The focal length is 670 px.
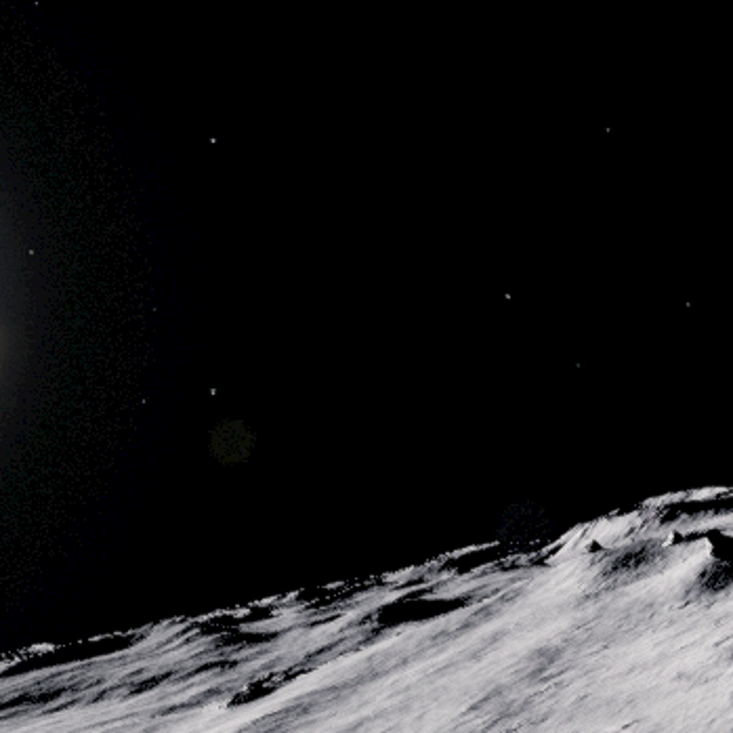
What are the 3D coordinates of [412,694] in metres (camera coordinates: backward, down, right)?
(-63.63, 33.83, 4.72)

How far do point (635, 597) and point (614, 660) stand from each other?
2319 centimetres

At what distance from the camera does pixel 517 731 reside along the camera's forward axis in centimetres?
3908

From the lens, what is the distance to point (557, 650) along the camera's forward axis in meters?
59.9

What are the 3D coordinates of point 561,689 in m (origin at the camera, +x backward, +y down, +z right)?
(-45.22, 23.65, 14.10)

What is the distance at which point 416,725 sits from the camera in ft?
162

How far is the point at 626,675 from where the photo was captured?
4340 cm

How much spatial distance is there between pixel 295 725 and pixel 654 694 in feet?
139

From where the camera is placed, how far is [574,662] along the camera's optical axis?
52.3m

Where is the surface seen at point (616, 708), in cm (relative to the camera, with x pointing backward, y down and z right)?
(-3717, 2063, 1489)

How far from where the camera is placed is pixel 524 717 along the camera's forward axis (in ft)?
137

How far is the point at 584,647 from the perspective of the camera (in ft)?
187

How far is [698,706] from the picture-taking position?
3293 centimetres

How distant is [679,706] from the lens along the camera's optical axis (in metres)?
33.9
